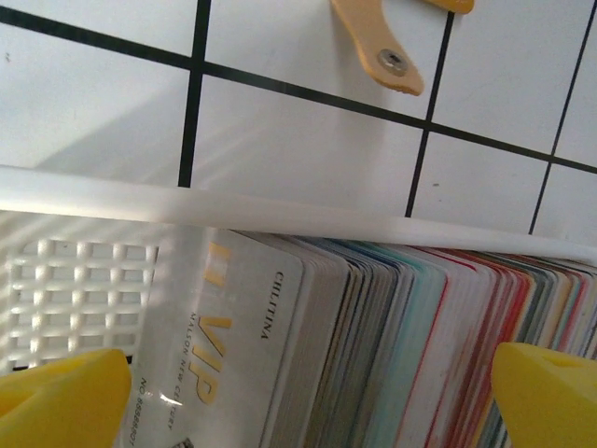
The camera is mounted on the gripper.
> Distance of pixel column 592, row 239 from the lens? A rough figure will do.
Around 10 inches.
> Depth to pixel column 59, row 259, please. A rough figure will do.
Around 4 inches.
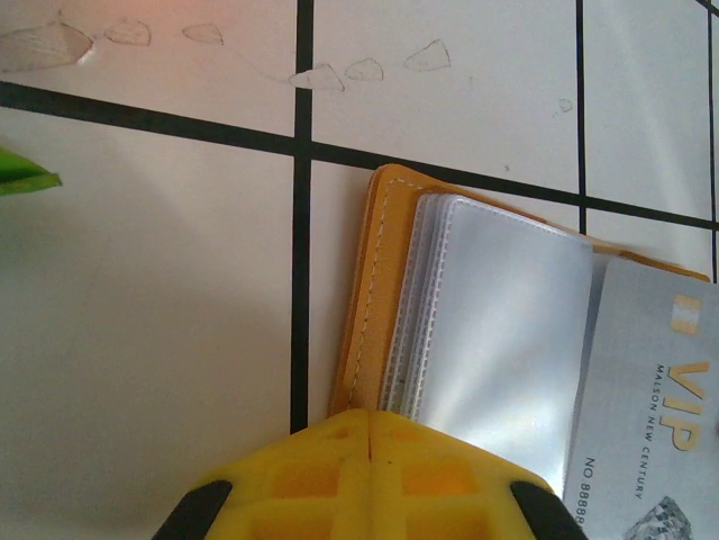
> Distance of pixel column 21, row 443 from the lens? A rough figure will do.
Around 3 inches.
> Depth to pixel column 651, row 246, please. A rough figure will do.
Around 7 inches.
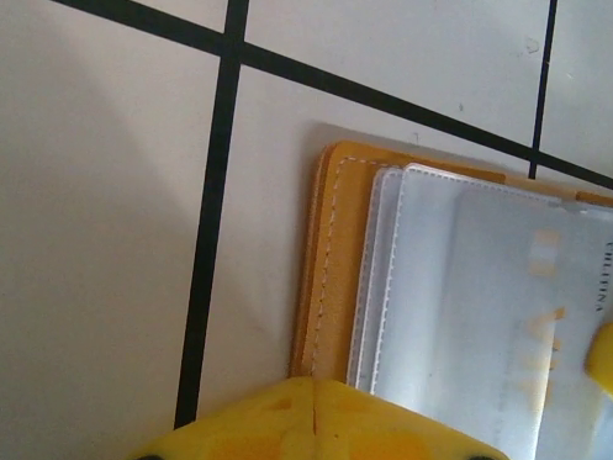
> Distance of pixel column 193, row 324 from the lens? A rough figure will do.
Around 3 inches.
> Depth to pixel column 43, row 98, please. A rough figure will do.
Around 3 inches.
